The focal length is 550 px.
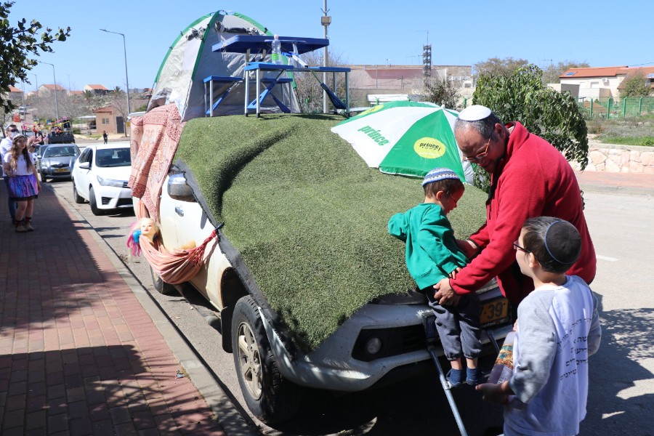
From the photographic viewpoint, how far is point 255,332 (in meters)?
3.64

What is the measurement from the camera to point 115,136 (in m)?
72.9

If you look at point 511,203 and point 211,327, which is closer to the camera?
point 511,203

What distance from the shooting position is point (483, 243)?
348 cm

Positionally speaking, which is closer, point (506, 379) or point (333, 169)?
point (506, 379)

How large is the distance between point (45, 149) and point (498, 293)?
1039 inches

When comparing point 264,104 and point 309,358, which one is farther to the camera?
point 264,104

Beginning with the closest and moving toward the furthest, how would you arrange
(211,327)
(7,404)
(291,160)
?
(7,404) → (291,160) → (211,327)

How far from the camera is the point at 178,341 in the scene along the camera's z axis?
506cm

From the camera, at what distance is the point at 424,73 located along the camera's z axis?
58938 millimetres

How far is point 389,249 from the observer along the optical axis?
3.53m

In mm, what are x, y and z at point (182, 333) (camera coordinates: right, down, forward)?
(-1487, 1189, 5656)

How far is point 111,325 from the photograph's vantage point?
549cm

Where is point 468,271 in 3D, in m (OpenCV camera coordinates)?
(0.74, 0.28, 2.88)

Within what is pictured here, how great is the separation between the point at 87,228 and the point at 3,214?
3504 mm

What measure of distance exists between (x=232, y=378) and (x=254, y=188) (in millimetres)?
1641

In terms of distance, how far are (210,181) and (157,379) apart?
63.8 inches

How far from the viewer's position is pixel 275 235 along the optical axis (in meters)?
3.76

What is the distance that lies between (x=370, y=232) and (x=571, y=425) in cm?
174

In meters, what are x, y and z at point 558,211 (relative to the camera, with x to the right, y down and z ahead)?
(1.16, -0.03, 2.77)

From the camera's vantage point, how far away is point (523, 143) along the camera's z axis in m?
2.83

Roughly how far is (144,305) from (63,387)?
2012mm

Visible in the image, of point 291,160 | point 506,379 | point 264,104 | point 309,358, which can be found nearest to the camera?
point 506,379
